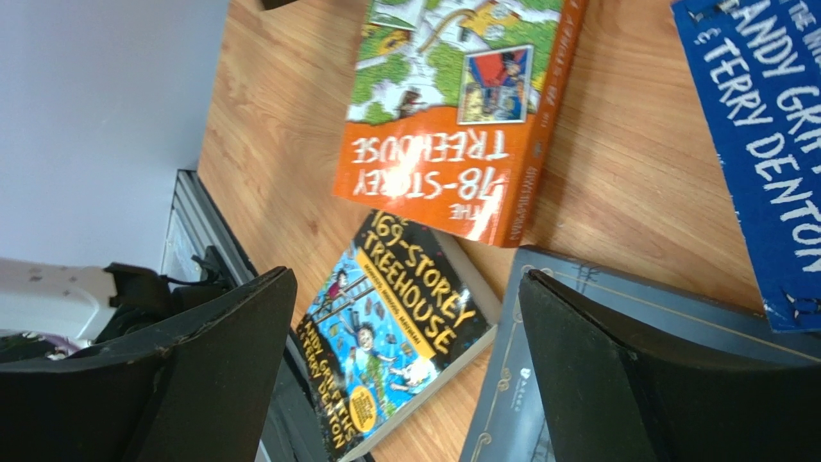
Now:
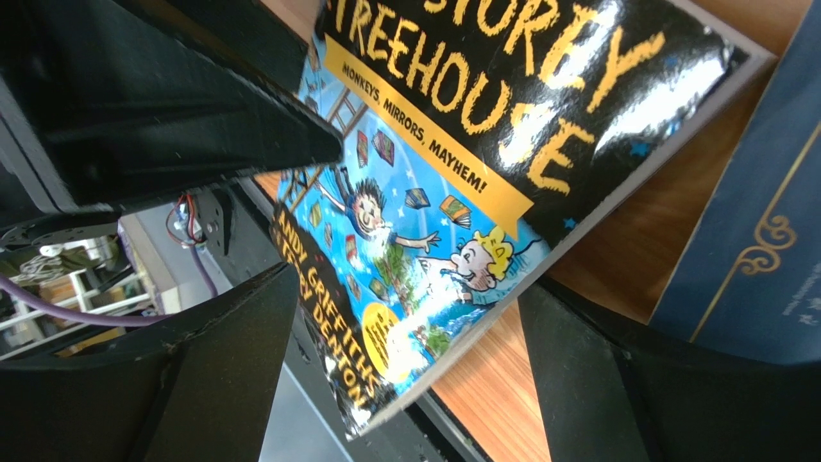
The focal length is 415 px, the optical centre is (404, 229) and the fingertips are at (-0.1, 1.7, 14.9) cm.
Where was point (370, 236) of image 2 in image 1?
[365, 350]
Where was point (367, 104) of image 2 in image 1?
[374, 287]
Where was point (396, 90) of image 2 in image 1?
[389, 288]
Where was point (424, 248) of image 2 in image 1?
[390, 362]
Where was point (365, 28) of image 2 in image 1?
[379, 255]
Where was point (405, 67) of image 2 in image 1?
[394, 280]
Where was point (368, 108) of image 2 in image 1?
[374, 289]
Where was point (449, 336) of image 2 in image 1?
[396, 407]
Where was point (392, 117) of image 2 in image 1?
[385, 298]
